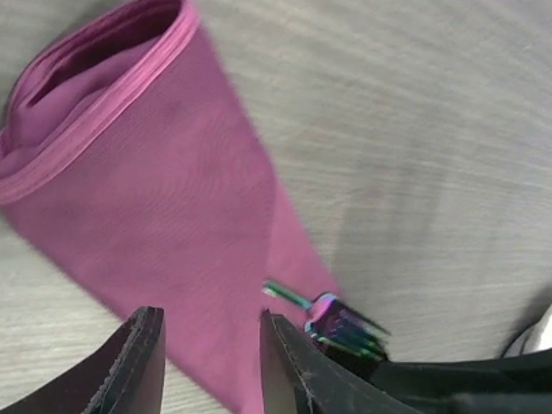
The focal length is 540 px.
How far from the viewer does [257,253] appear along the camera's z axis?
222mm

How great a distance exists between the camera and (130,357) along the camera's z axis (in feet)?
0.336

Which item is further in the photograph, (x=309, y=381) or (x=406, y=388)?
(x=406, y=388)

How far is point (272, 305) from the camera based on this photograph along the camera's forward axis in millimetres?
251

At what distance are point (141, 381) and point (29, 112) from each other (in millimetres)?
100

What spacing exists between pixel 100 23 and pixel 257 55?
7.5 centimetres

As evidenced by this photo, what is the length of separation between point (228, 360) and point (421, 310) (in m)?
0.193

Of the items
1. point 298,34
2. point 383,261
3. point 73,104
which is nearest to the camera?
point 73,104

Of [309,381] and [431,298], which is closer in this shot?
[309,381]

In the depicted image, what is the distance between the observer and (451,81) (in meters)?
0.334

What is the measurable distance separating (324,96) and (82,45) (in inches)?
4.90

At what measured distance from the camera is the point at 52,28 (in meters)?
0.171

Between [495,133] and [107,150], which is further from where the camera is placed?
[495,133]

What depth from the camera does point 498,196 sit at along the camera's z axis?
41.3 cm

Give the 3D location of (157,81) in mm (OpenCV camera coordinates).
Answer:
(-36, -38, 165)

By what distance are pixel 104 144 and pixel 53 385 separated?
94 millimetres

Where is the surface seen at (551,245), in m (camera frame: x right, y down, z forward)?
(0.250, 0.036, 0.513)

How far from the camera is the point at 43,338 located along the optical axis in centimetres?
19.1

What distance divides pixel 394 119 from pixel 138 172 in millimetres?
174

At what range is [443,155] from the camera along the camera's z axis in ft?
1.142

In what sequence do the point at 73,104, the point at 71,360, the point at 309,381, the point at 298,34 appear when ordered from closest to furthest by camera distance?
the point at 309,381, the point at 73,104, the point at 71,360, the point at 298,34

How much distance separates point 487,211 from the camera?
16.04 inches

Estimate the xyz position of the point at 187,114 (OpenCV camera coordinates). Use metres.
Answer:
(-0.029, -0.030, 0.178)
